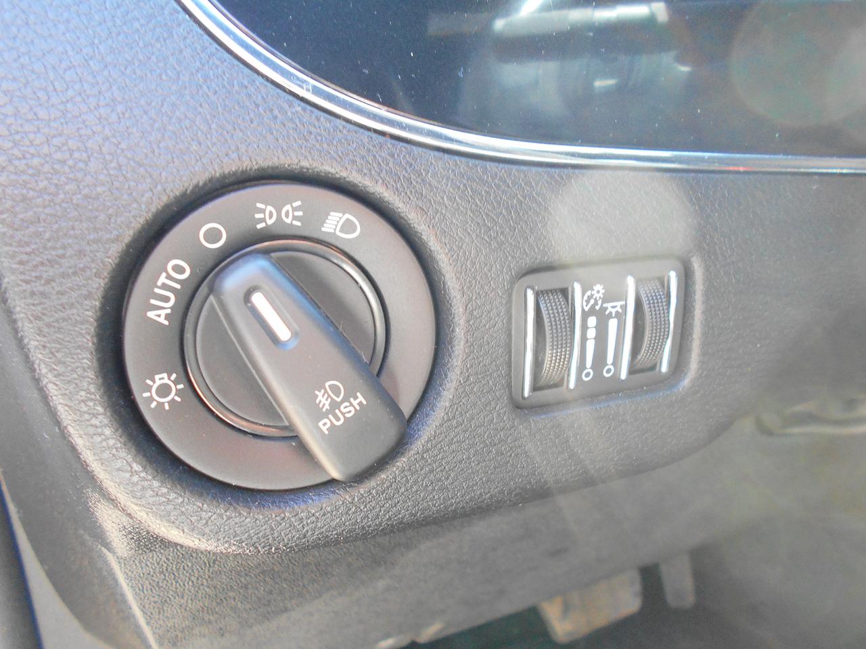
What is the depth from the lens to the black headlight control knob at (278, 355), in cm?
14.7
